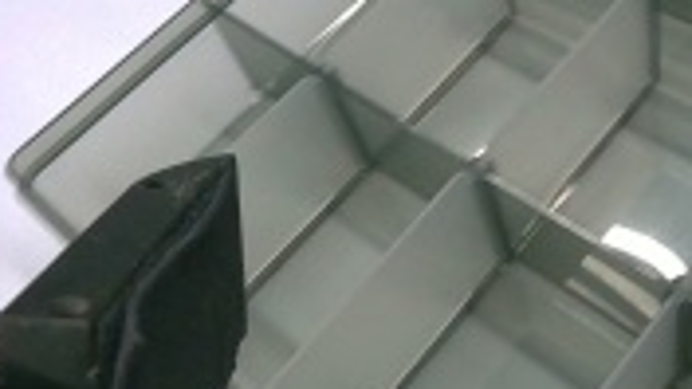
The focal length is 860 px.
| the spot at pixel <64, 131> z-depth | 22 centimetres |
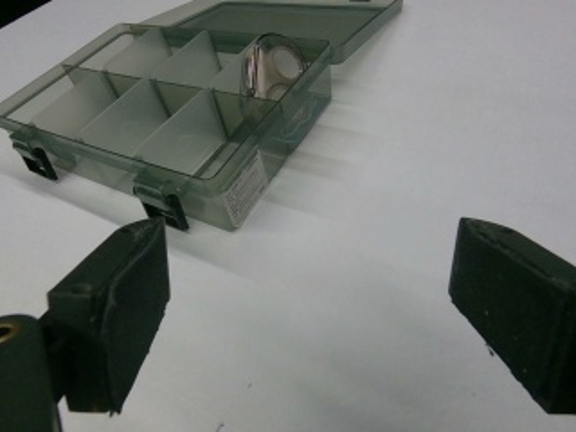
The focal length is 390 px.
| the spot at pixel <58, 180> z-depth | 26 centimetres |
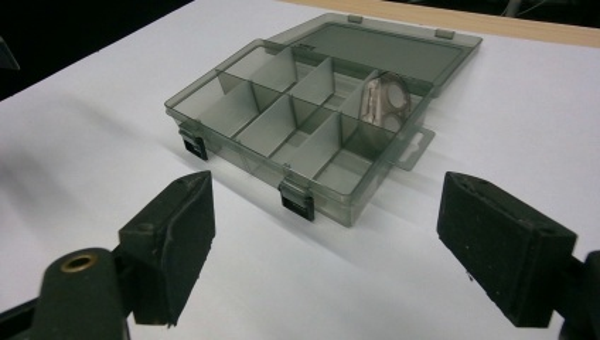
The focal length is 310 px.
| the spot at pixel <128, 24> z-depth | 64 centimetres |
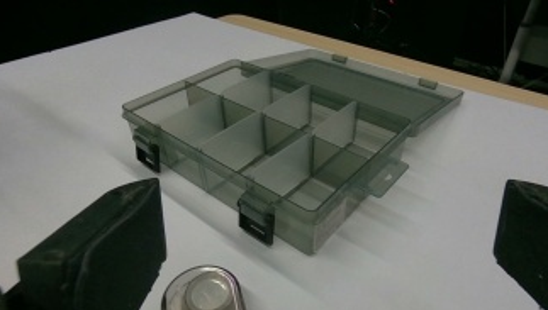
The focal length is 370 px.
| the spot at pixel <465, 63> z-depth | 134 centimetres |
